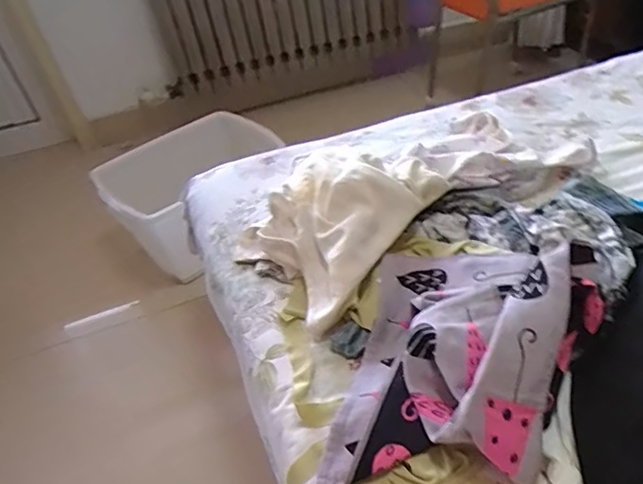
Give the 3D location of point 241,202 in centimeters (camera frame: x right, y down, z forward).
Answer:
(-13.8, -6.7, 96.5)

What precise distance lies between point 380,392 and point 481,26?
183.5 centimetres

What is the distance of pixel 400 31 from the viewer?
220.2 centimetres

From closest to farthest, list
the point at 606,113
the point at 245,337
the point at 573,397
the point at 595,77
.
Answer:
1. the point at 573,397
2. the point at 245,337
3. the point at 606,113
4. the point at 595,77

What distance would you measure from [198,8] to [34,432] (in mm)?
1632

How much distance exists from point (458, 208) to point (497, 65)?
135.5cm

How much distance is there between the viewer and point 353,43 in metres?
2.169

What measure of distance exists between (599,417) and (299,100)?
6.283 feet

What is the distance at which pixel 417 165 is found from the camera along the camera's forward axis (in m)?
0.820

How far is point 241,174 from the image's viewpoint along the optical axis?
1.042 metres

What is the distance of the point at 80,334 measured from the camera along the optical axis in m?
2.001

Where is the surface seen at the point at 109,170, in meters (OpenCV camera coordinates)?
(-0.568, -0.189, 1.520)

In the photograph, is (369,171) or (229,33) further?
(229,33)

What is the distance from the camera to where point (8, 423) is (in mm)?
1835

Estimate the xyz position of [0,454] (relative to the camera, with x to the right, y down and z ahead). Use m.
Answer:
(-1.041, 0.696, 1.815)

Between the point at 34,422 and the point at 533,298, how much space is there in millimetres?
1964

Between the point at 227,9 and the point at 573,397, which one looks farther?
the point at 227,9

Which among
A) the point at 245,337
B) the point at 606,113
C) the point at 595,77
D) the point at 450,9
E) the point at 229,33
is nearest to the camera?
the point at 245,337

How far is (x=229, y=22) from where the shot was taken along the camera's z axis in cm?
212.2

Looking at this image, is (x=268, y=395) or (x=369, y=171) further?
(x=369, y=171)

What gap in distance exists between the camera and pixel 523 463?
0.508 m

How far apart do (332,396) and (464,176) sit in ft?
1.395

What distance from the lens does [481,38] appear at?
2064mm
